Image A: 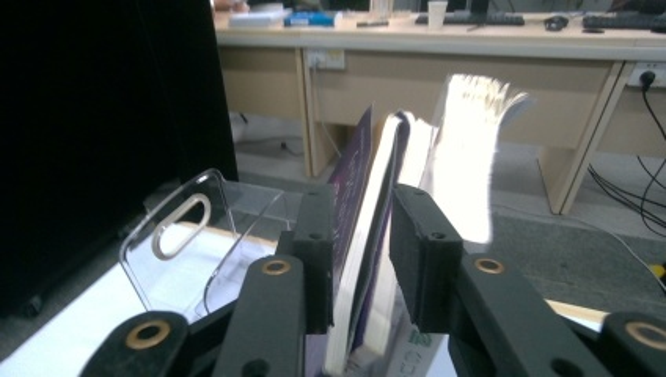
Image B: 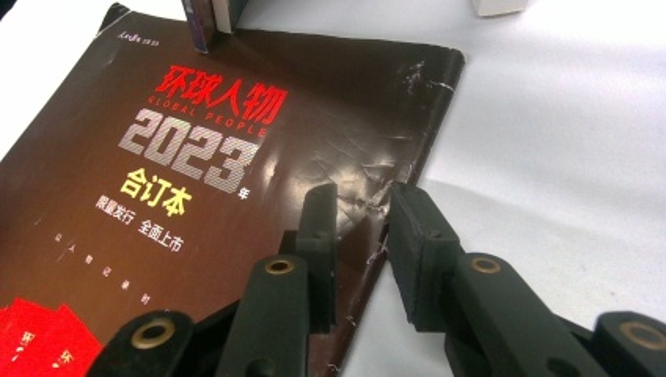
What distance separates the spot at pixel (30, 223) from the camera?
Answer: I'd estimate 0.16 m.
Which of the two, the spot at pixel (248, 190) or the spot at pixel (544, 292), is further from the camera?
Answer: The spot at pixel (248, 190), I'd say.
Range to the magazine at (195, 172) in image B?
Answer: I'd estimate 0.14 m.
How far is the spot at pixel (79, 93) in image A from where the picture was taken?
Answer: I'd say 1.11 m.
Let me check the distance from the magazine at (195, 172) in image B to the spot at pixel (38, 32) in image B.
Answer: Roughly 0.22 m.
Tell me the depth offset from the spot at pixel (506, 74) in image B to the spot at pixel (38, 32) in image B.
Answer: Around 0.13 m, I think.
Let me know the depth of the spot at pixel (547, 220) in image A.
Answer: The depth is 1.50 m.
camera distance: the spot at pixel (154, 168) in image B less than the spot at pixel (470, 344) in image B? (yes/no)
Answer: No.
